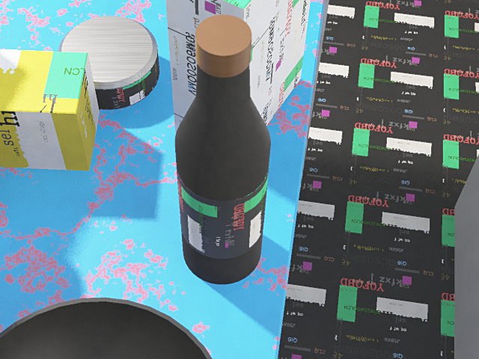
the bottle at (222,158) depth (cm)	47.4
viewer distance to the can at (117,58) (cm)	67.6
nearer item, point (439,50) vs point (187,342)	point (187,342)
range to point (162,67) (cm)	71.8
point (48,42) camera depth (cm)	73.2
distance from camera to point (204,105) (cm)	45.4
distance the bottle at (222,158) to the can at (117,58) (cm)	23.9
point (189,296) depth value (cm)	59.2
